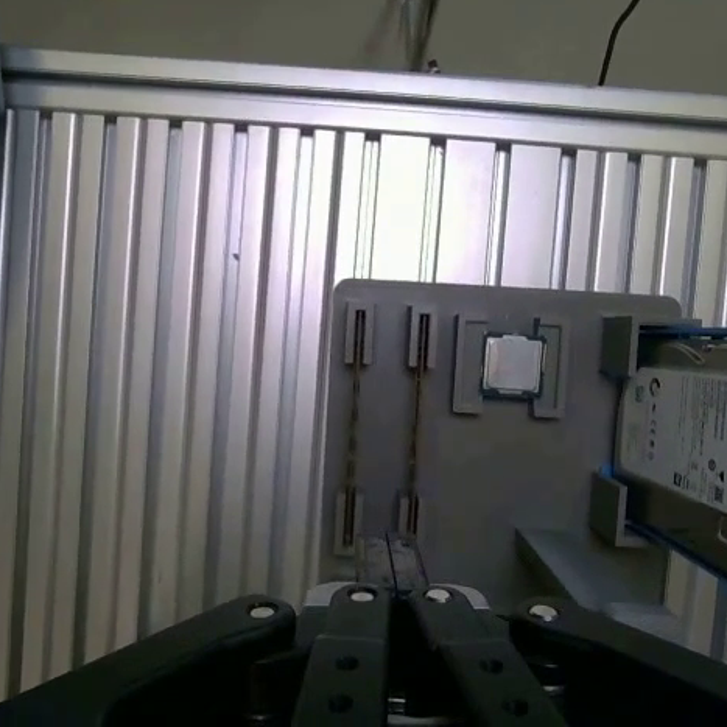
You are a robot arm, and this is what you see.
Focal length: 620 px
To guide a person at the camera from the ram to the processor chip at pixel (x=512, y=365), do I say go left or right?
right

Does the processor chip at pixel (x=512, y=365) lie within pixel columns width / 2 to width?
yes

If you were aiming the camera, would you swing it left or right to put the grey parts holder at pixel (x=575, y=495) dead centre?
right

